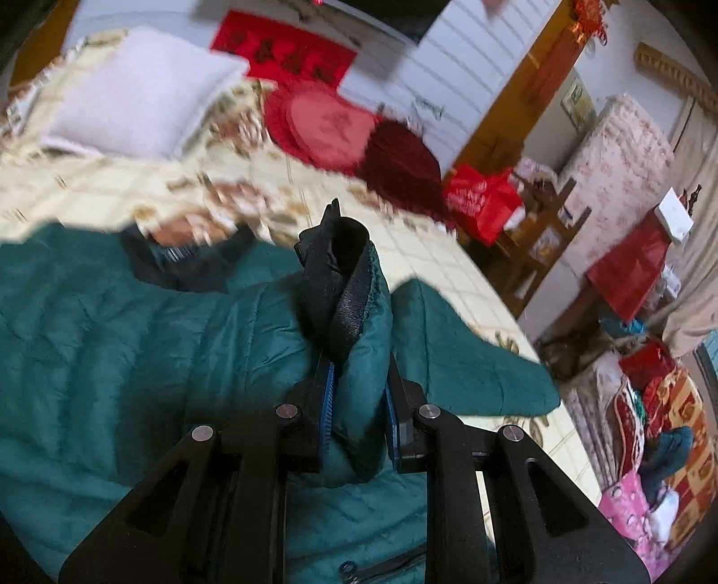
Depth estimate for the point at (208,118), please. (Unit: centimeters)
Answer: 56.2 centimeters
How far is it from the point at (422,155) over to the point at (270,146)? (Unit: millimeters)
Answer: 629 millimeters
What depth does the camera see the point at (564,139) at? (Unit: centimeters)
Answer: 114.5 centimeters
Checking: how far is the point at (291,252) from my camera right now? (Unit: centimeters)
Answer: 34.0 centimeters
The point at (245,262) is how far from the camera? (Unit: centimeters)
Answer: 28.6 centimeters
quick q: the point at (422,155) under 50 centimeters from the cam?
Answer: no
